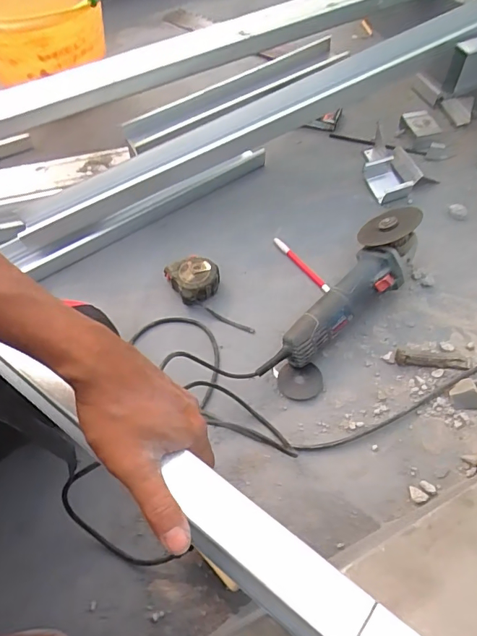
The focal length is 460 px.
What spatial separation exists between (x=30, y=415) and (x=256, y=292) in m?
0.43

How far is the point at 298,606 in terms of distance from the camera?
0.28 metres

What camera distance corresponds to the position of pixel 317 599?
11.04 inches

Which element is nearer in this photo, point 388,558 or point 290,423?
point 388,558

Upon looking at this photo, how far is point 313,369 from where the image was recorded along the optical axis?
27.00 inches

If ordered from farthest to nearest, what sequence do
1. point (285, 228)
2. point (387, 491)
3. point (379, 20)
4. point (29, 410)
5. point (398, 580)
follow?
1. point (379, 20)
2. point (285, 228)
3. point (387, 491)
4. point (29, 410)
5. point (398, 580)

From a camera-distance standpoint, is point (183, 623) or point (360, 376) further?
point (360, 376)

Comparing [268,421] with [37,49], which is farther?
[37,49]

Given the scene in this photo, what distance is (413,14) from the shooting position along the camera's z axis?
103.2 centimetres

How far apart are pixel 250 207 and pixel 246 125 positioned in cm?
14.1

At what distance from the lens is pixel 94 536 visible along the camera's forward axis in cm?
56.3

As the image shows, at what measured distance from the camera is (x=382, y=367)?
2.229 ft

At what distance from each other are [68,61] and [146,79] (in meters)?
0.27

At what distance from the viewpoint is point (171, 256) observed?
793 mm

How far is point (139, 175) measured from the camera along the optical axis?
0.74 m

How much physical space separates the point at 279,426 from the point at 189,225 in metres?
0.39

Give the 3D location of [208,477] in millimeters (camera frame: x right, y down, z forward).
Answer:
(-21, 114, 330)

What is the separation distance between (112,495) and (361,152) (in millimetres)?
780

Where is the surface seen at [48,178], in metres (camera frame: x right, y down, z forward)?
(-0.382, -0.282, 0.930)

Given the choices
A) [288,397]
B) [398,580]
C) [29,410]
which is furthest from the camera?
[288,397]

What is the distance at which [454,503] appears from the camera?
0.37m

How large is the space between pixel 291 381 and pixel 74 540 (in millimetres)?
349

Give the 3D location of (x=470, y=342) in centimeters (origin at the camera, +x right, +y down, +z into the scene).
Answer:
(34.7, 3.6, 69.2)
